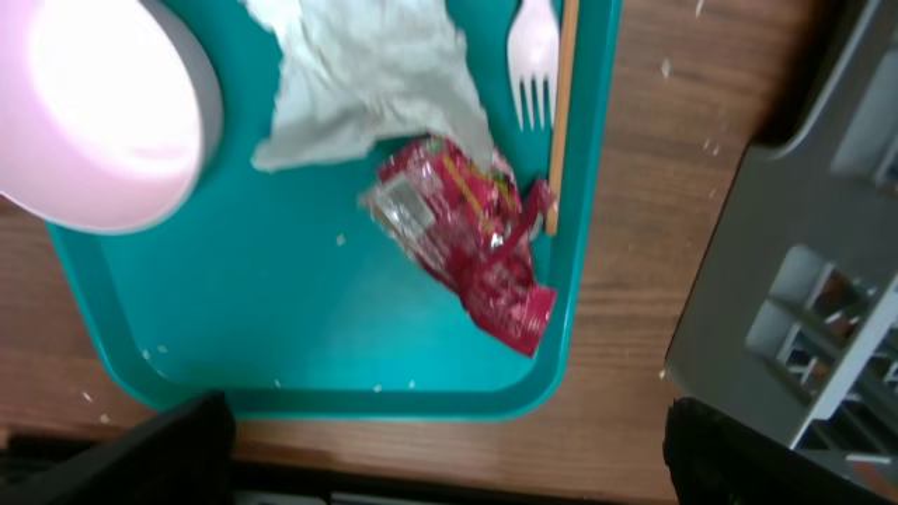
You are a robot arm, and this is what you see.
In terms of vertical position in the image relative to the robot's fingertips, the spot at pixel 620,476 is further down.
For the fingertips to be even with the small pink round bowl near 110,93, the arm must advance 17.2 cm.
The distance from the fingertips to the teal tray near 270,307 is 22.6 cm.
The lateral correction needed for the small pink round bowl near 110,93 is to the left.
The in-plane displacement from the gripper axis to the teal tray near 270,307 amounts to 11.5 cm to the left and 8.7 cm down.
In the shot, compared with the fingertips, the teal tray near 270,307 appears higher.
